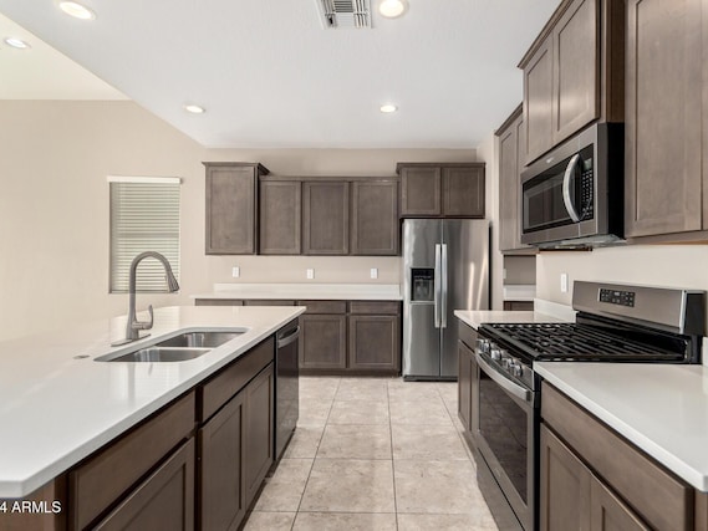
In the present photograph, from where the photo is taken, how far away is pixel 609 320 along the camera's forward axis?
1807 millimetres

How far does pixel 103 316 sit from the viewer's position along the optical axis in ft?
17.0

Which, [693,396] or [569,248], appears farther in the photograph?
[569,248]

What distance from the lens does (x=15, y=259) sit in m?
5.09

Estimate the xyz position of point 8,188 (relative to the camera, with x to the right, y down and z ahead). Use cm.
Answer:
(-428, -96, 508)

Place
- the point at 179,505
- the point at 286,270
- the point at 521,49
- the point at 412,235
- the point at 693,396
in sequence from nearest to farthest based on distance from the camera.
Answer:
the point at 693,396
the point at 179,505
the point at 521,49
the point at 412,235
the point at 286,270

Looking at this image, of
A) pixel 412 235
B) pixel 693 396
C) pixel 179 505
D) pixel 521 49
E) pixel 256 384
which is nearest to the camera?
pixel 693 396

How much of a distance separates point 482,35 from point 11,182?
5717mm

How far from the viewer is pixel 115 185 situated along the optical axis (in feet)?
16.7

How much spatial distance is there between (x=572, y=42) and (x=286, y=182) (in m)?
3.43

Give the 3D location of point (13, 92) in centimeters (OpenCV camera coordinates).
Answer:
(-407, -207, 489)

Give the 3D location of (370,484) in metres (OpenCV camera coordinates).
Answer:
(0.09, 1.25, 2.25)

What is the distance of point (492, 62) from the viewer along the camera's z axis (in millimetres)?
2651

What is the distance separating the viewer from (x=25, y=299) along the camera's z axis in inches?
201

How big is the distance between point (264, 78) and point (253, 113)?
0.84 m

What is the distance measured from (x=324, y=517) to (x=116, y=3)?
289cm

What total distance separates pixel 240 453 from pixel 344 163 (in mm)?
3864

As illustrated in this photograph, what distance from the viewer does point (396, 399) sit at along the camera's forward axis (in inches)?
145

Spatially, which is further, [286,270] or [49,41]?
[286,270]

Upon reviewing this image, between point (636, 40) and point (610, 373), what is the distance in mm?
1191

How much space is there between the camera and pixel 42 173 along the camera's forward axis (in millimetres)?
5080

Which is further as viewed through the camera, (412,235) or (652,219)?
(412,235)

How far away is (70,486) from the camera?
2.54 ft
